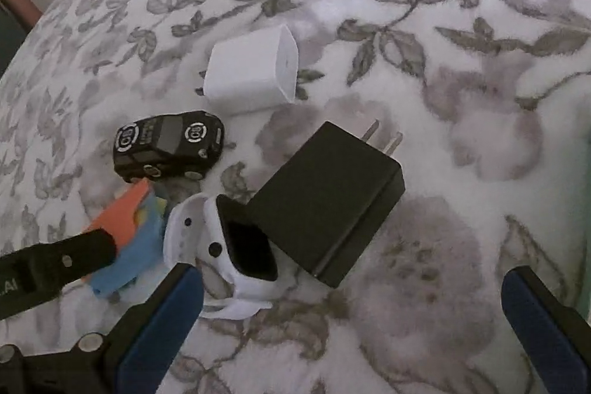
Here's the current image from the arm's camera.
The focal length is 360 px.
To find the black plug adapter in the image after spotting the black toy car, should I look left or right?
Right.

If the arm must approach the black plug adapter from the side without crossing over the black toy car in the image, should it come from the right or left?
Right.

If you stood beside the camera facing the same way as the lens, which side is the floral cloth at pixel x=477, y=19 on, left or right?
Right.

